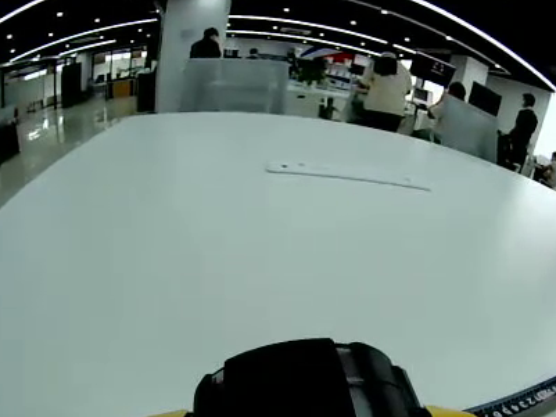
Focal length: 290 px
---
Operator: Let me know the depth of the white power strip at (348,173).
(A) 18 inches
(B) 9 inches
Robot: A
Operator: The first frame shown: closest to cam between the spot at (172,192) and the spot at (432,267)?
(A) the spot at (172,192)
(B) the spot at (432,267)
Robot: B
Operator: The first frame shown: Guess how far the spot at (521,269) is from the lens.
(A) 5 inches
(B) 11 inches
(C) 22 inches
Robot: B
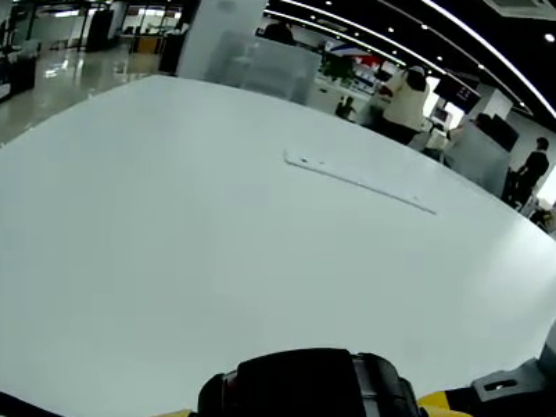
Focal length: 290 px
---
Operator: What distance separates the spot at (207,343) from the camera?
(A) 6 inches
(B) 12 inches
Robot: A
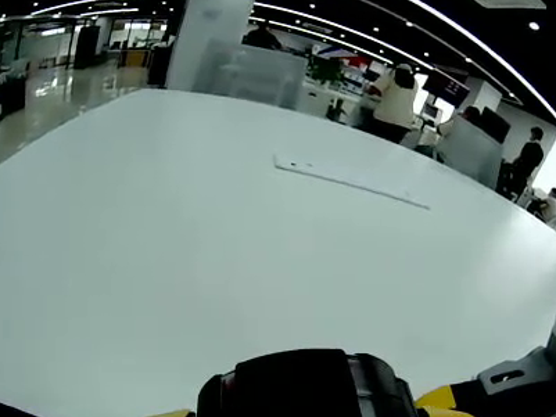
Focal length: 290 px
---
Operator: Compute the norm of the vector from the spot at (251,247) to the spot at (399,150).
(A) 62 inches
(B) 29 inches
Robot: B
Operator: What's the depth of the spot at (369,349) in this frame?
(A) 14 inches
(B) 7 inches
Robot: B
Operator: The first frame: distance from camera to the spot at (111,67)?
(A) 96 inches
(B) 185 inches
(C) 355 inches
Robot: B
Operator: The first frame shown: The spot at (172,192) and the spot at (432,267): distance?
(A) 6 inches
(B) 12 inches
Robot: B
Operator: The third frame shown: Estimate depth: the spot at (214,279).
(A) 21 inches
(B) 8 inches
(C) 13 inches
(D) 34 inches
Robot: B
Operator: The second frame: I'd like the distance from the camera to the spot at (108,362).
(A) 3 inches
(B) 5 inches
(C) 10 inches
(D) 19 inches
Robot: B
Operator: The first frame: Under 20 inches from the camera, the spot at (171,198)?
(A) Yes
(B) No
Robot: A
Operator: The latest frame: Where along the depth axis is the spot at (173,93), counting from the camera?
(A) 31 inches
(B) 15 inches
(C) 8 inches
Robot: A
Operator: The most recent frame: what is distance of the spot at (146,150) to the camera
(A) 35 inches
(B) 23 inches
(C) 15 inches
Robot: C
